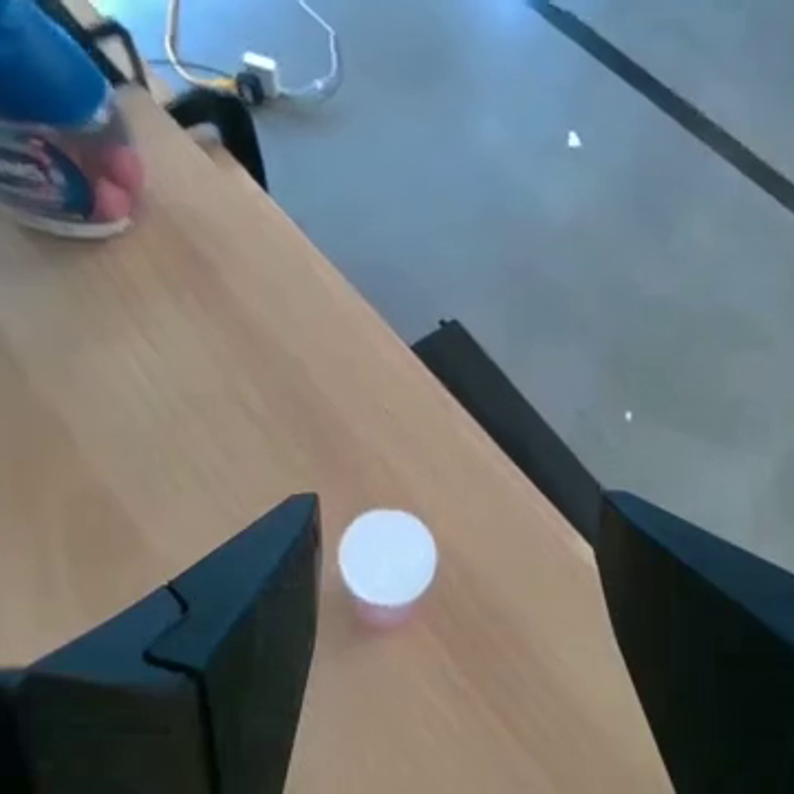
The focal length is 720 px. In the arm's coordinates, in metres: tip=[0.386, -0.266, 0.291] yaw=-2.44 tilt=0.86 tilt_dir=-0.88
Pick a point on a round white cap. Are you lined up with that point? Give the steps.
Round white cap: at (384, 543)
Going straight down, the gripper lands at: (427, 664)
Offset right in the picture: about -0.014 m
Offset up in the picture: about 0.022 m
Picture right, in the arm's axes = (cos(yaw), sin(yaw)) = (cos(-2.44), sin(-2.44)) = (-0.764, -0.645)
Picture up, in the arm's axes = (-sin(yaw), cos(yaw)) = (0.645, -0.764)
Move = offset right * picture right + offset up * picture up = -0.014 * (-0.764, -0.645) + 0.022 * (0.645, -0.764) = (0.025, -0.008) m
Target = tip + move = (0.386, -0.266) + (0.025, -0.008) = (0.411, -0.274) m
Distance to move = sqrt(0.025^2 + (-0.008)^2) = 0.026 m
Lined up (within 0.02 m)? 0.026 >= 0.02, so no
